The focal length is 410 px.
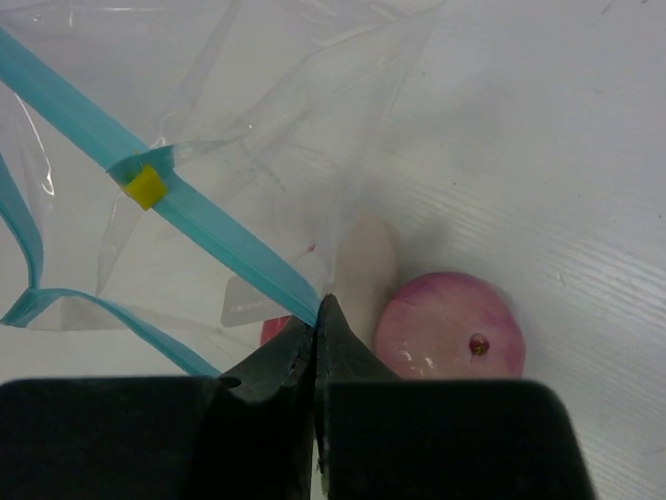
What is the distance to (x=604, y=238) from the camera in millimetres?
215

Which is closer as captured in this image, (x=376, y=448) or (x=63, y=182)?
(x=376, y=448)

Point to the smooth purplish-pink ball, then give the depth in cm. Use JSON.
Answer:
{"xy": [447, 328], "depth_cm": 19.5}

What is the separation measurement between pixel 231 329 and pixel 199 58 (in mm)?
213

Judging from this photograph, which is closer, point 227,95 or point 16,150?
point 227,95

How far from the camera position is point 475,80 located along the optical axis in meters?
0.241

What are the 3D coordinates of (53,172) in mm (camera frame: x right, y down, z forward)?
(-259, -74, 375)

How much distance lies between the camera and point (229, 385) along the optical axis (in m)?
0.071

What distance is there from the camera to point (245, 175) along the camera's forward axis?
0.981 feet

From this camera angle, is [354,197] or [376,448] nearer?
[376,448]

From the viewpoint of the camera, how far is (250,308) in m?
0.300

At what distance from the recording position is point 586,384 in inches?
8.59

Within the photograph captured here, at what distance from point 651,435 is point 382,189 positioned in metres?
0.196

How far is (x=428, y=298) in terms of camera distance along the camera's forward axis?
202mm

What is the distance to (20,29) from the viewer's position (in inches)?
15.82

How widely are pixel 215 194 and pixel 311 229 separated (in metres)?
0.083

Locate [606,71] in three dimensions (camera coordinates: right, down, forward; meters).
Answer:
(0.143, -0.096, 0.215)

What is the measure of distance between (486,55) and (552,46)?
1.35 inches
